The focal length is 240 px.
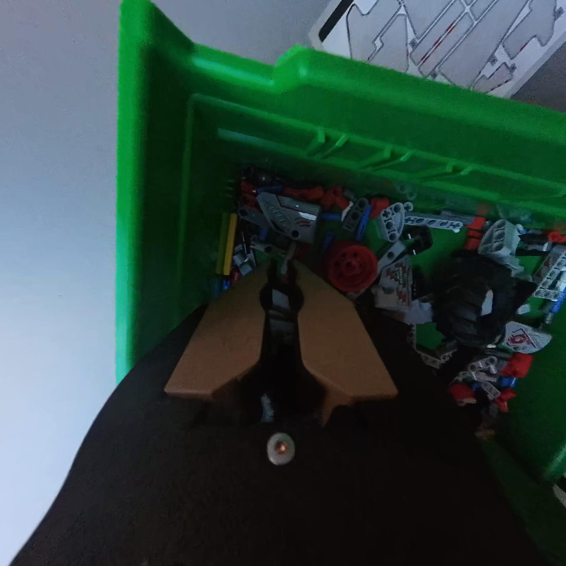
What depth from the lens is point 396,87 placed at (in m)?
0.053

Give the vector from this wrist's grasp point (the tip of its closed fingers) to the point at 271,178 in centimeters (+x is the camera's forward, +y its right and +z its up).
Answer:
(-1.2, -0.6, 4.7)

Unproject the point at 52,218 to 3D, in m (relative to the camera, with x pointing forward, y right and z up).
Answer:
(0.149, -0.145, 0.041)

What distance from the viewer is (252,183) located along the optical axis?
14.0 centimetres

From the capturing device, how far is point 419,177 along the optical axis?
0.329 ft

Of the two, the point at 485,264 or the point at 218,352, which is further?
the point at 485,264

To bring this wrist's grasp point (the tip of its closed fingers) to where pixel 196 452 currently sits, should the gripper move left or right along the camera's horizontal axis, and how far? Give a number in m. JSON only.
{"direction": "left", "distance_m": 0.018}

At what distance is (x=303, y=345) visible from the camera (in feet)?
0.257

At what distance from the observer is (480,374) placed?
0.199 m

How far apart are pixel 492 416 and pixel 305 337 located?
0.245 m

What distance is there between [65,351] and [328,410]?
20.8cm

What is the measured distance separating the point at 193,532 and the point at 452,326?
16.4 centimetres

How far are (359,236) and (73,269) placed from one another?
193 millimetres

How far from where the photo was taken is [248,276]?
0.373 feet

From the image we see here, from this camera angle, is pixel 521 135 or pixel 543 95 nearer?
pixel 521 135

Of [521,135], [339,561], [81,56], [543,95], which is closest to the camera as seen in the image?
[339,561]

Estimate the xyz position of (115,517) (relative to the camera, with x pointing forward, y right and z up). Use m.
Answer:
(0.041, -0.029, -0.041)

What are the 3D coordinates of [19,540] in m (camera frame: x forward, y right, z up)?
(0.241, -0.267, -0.261)

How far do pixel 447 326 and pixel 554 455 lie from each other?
5.75 inches

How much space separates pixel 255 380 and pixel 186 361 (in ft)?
0.072

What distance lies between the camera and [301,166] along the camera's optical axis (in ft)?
0.382

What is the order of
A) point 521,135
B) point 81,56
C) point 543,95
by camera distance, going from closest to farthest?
point 521,135, point 81,56, point 543,95

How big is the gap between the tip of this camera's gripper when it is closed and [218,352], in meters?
0.087

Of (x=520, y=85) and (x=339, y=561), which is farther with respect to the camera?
(x=520, y=85)

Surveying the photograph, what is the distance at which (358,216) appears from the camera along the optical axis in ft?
0.496

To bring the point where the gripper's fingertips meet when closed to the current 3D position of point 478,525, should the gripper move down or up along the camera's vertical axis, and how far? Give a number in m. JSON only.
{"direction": "down", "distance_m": 0.056}

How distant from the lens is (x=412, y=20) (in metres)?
0.129
